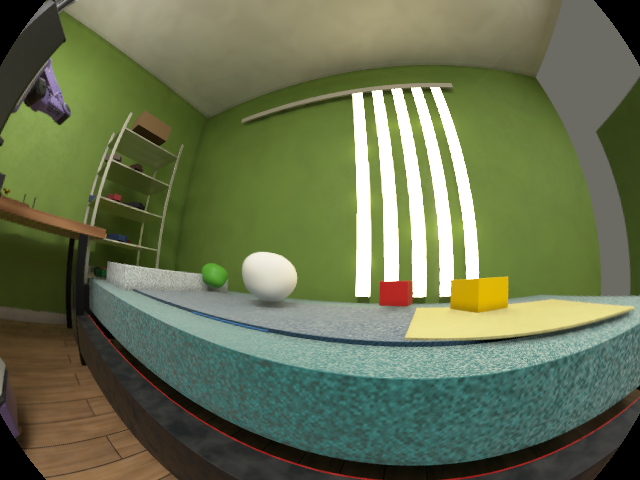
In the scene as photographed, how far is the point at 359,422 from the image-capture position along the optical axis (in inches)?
9.65

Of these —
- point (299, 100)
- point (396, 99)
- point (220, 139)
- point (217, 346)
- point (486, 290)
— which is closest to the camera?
point (217, 346)

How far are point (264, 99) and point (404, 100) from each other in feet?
5.15

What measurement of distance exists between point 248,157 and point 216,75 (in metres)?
1.12

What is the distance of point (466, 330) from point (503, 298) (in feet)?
1.37

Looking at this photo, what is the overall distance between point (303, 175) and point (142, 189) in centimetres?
151.9

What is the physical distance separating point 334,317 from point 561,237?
180.4 cm

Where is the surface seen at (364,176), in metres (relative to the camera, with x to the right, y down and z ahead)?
(0.316, -0.451, 1.494)

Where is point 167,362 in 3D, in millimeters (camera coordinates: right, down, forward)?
(-384, 309, 398)

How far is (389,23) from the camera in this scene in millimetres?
1163

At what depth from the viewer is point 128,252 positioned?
5.097 ft

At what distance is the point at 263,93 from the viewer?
2143mm

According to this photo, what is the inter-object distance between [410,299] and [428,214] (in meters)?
0.65

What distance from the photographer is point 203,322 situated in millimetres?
502

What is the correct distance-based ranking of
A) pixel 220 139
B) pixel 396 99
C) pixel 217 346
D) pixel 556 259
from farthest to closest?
pixel 220 139, pixel 396 99, pixel 556 259, pixel 217 346

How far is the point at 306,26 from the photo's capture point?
4.187 ft

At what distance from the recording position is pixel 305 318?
667 millimetres

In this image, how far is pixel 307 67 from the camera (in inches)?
70.06

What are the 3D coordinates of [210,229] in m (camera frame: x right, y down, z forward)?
(-1.084, -0.104, 1.988)

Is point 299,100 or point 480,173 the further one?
point 299,100

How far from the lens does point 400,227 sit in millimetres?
1399

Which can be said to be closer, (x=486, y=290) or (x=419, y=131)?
(x=486, y=290)

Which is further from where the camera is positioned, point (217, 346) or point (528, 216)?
point (528, 216)
